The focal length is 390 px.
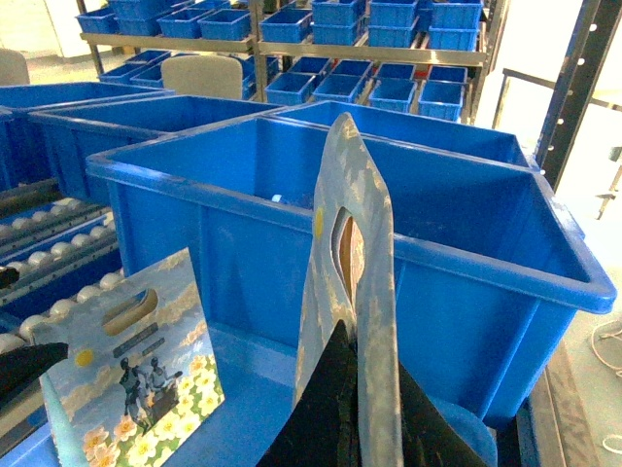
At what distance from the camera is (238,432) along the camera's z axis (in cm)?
34.1

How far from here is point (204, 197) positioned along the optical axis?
0.35 metres

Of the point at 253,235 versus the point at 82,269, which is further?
the point at 82,269

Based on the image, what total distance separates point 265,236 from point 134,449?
19.1 cm

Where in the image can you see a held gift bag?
[355, 224]

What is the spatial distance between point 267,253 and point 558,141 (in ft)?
1.98

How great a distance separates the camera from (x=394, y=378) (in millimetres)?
68

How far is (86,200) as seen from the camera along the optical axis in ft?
2.62

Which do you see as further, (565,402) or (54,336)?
(565,402)

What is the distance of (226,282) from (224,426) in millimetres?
130

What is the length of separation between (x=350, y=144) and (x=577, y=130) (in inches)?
28.32

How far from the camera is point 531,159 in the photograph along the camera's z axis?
67.1 centimetres

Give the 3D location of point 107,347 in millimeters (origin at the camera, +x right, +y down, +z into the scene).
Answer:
(-142, 73, 260)

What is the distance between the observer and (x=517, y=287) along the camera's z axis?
0.924 ft

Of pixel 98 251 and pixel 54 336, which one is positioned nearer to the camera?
pixel 54 336

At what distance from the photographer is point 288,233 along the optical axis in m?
0.33

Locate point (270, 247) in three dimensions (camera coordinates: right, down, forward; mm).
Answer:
(-42, 6, 343)

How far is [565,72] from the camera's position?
634 mm
